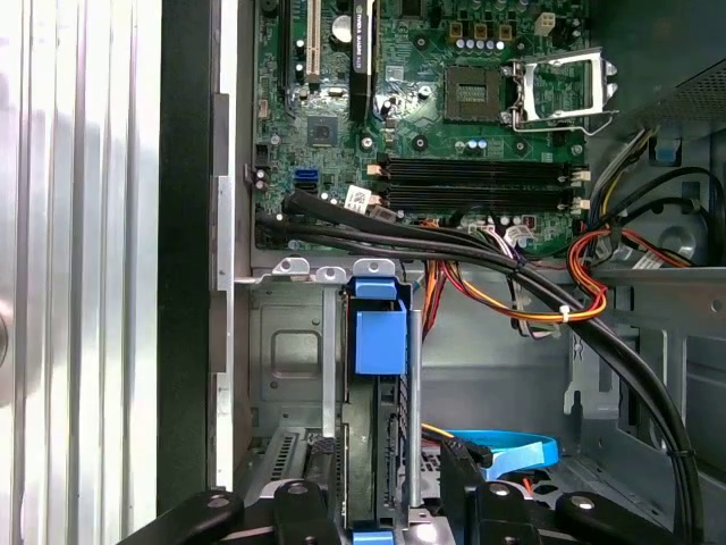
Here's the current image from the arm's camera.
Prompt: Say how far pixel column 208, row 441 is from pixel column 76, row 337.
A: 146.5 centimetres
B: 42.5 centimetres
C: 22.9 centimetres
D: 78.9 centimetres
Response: C

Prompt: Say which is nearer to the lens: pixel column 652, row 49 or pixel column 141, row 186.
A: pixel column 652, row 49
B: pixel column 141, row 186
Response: A

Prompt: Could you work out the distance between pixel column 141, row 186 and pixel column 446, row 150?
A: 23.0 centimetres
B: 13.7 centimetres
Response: A

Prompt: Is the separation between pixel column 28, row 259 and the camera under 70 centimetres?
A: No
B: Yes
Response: B

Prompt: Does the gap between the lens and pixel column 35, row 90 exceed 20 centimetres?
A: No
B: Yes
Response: B

